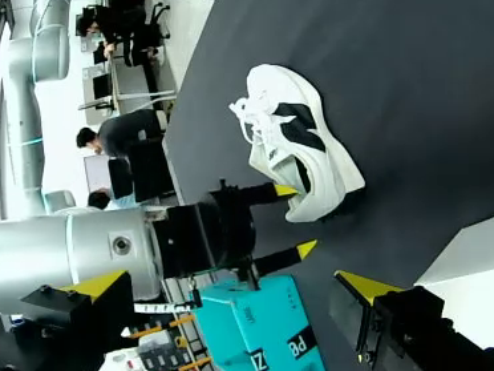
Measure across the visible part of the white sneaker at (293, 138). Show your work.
True span ~ 12.9 cm
Endpoints: (250, 162), (324, 123)
Span in pixels = sqrt((324 - 250)**2 + (162 - 123)**2) = 84 px
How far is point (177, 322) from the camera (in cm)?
209.7
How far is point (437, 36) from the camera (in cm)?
22.9
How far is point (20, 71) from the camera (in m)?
0.498
